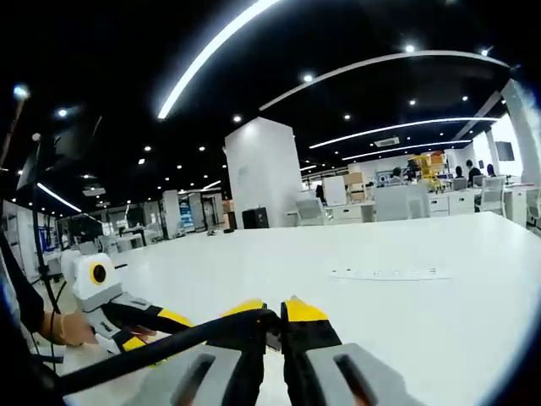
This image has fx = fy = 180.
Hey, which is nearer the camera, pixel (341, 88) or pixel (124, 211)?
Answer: Pixel (341, 88) is nearer.
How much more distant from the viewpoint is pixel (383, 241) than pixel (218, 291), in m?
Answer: That's about 0.12 m.
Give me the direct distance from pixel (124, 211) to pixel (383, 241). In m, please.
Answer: Close to 7.35 m.
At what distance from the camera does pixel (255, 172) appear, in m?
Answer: The camera is 3.10 m from pixel (255, 172).
